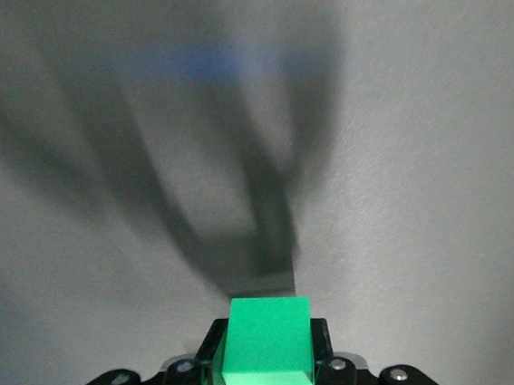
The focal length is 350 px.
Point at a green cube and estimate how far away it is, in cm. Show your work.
Position in the image: (268, 364)
Edges: (225, 353), (312, 351)
Apparent size = sqrt((312 - 225)**2 + (353 - 351)**2) = 87 px
Actual size ~ 3.3 cm
Distance = focal length * actual size / apparent size = 350 * 3.3 / 87 = 13.3 cm
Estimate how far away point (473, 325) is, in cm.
21.6
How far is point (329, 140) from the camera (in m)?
0.132
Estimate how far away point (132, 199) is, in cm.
14.0
